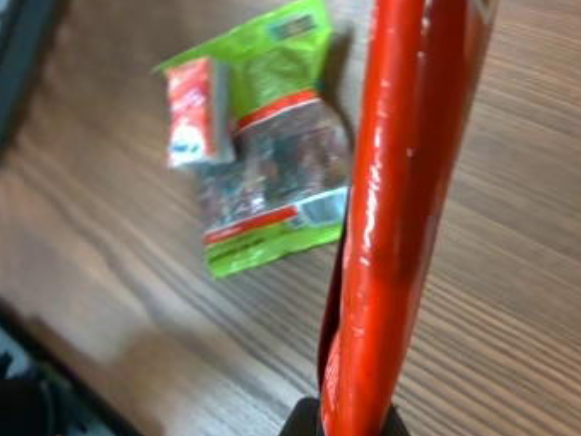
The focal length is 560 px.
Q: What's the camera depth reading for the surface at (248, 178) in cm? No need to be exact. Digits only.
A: 40
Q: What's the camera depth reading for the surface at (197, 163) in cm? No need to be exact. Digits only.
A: 41
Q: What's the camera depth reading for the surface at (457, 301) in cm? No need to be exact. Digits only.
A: 34
